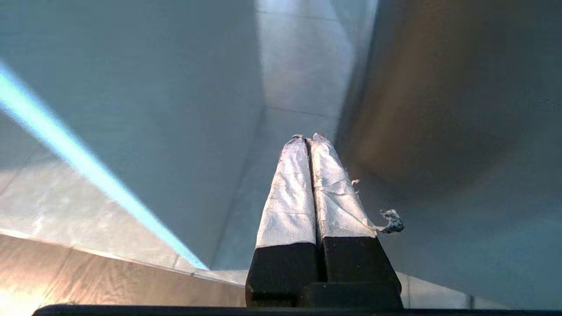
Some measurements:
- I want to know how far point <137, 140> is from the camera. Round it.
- About 14 in
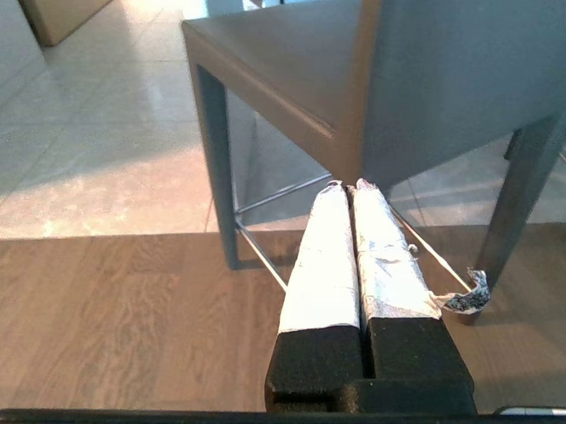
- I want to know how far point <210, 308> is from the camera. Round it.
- About 34 in
